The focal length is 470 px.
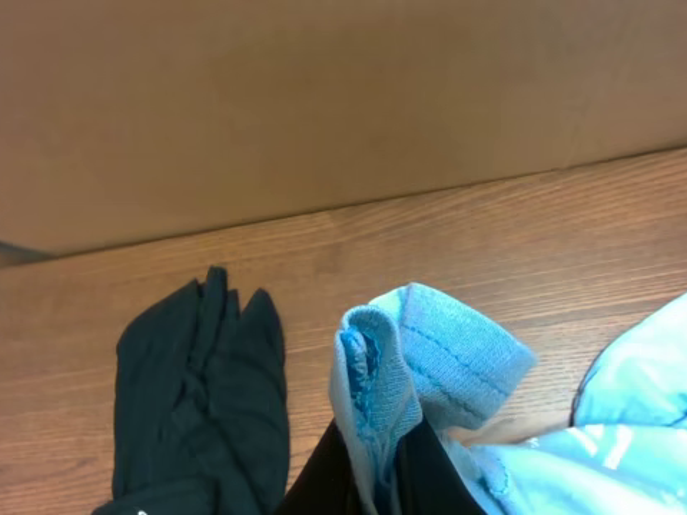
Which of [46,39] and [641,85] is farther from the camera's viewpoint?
[641,85]

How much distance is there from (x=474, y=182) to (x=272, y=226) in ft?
0.811

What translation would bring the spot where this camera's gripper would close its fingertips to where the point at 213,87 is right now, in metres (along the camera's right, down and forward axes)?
(-0.102, -0.159, 0.257)

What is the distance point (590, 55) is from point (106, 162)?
16.61 inches

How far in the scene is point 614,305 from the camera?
1.428ft

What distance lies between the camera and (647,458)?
1.191 ft

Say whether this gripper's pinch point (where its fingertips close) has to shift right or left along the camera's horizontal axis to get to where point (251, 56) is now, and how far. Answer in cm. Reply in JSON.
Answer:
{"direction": "left", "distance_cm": 6.9}

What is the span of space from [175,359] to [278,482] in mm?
169

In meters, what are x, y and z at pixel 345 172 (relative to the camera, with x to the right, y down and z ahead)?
(0.003, -0.088, 0.482)

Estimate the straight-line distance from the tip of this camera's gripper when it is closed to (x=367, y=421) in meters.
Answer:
0.011

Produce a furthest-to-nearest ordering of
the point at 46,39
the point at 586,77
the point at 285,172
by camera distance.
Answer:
the point at 285,172 > the point at 586,77 > the point at 46,39

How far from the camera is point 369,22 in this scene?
298 millimetres

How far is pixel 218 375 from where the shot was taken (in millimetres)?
494

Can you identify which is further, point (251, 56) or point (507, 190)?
point (507, 190)

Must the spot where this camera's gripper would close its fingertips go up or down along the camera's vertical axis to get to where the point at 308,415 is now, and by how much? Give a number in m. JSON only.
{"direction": "down", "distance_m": 0.127}

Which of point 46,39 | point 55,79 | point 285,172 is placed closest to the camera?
point 46,39

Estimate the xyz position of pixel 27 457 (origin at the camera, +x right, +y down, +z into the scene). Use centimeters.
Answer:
(-35.0, 22.3, 54.3)

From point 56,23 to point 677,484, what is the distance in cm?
54.4

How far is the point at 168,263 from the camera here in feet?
1.962

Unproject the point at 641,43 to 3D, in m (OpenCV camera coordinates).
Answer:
(0.223, -0.160, 0.328)

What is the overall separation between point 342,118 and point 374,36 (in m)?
0.093

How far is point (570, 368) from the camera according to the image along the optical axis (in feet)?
1.393

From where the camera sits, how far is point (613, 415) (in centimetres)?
39.6

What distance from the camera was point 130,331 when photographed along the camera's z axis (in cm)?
55.6

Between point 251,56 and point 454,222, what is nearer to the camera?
point 251,56

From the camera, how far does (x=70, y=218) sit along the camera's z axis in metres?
0.548

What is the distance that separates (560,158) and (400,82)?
0.231 m
